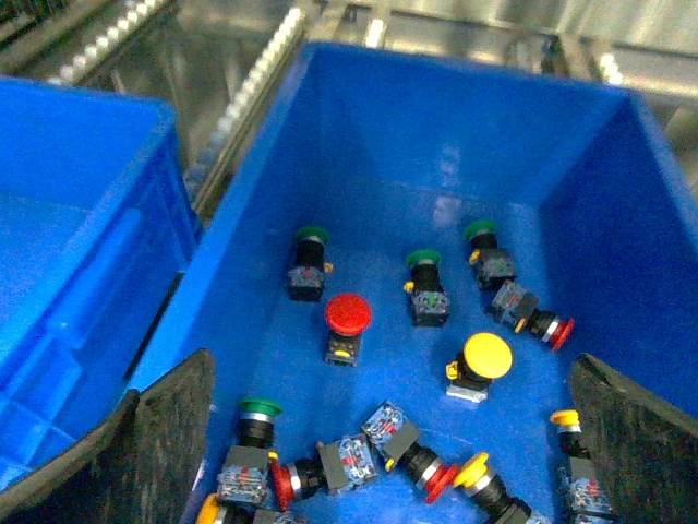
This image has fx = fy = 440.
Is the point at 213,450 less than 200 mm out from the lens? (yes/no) no
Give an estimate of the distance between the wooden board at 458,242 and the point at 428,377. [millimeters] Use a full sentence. I can't see the wooden board here.
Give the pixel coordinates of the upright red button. 347,314
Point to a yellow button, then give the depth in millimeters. 488,356, 344 mm
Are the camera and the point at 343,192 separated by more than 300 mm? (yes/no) yes
